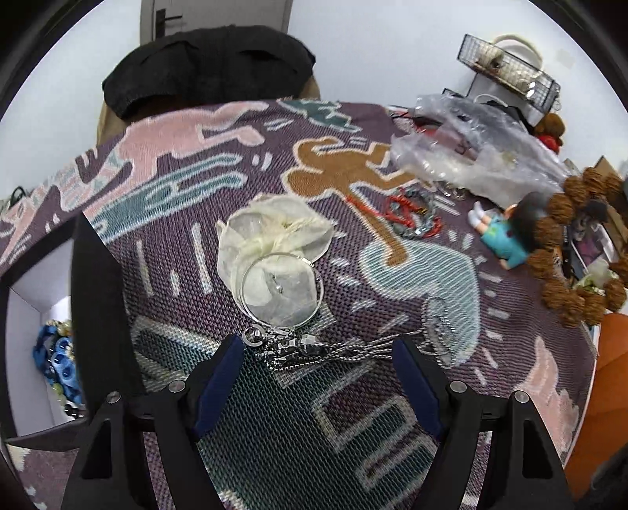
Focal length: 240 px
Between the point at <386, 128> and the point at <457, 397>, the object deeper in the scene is the point at <386, 128>.
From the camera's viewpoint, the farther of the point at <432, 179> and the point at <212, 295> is the point at <432, 179>.
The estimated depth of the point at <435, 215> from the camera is 8.2in.
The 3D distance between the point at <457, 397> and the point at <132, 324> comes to 6.9in.
